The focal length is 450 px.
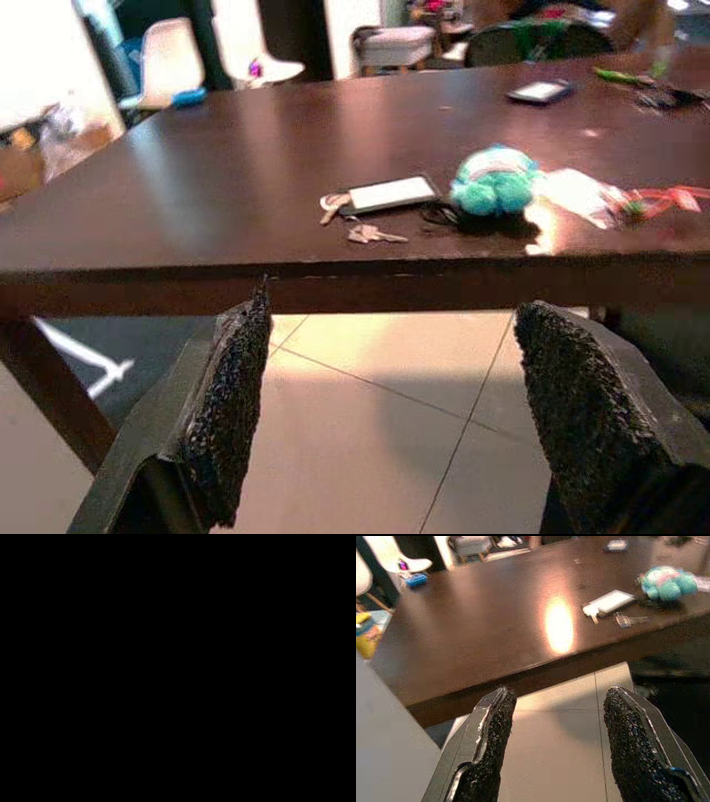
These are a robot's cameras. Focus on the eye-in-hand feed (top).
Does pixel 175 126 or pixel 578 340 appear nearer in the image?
pixel 578 340

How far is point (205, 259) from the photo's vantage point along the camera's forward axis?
403 mm

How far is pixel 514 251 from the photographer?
0.351m

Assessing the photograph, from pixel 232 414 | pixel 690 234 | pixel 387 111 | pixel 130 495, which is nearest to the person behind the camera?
pixel 130 495

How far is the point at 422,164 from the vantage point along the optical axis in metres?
0.519

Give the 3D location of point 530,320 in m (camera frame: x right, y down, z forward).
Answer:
(0.041, 0.014, 0.105)

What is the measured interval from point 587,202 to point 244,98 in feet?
2.715

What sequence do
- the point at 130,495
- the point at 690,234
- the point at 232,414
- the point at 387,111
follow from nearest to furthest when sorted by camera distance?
the point at 130,495, the point at 232,414, the point at 690,234, the point at 387,111

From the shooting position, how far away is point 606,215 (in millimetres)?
374

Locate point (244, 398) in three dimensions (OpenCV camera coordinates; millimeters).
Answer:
(-22, 27, 90)

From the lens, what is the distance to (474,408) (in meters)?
1.090

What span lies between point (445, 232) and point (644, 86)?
52.1cm

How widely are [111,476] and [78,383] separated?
0.634 m

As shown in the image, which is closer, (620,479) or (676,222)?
(620,479)

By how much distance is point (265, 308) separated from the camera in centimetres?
10.5

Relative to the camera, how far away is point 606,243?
34.2 cm

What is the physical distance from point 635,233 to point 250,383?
0.353 meters

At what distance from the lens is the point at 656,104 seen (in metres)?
0.596

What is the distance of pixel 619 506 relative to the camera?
72mm

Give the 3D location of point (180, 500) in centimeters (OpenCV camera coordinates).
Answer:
(-2.7, 3.7, 6.9)

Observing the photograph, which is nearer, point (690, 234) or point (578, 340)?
point (578, 340)

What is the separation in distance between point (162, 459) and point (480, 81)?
92.2 cm
